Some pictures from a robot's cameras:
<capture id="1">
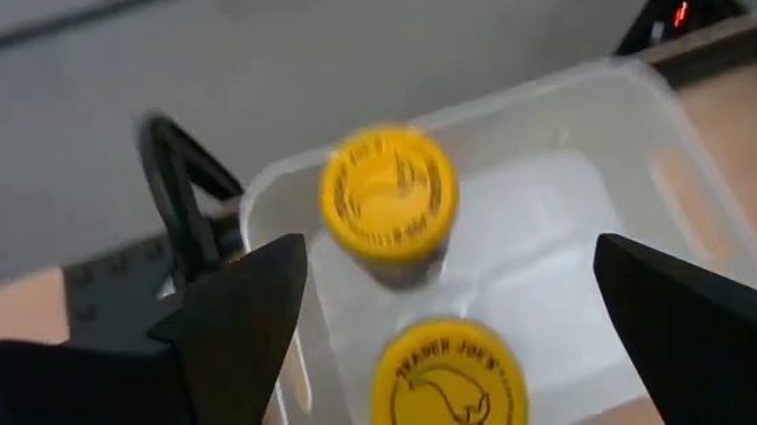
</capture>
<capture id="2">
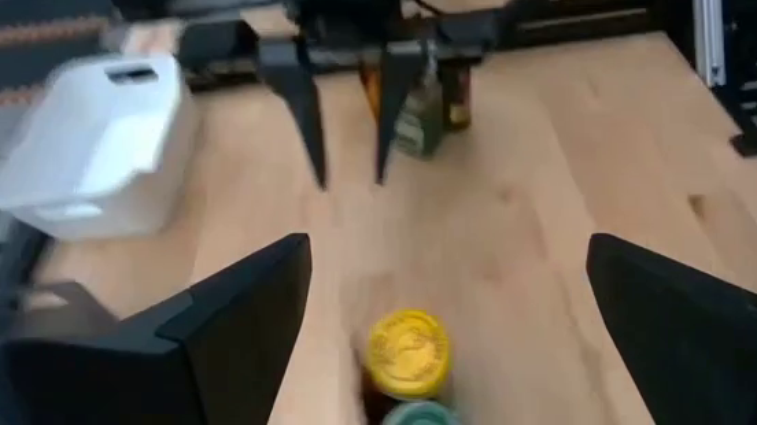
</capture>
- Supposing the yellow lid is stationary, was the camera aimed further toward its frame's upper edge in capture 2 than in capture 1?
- Yes.
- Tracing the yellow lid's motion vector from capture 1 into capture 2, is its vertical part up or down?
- Down.
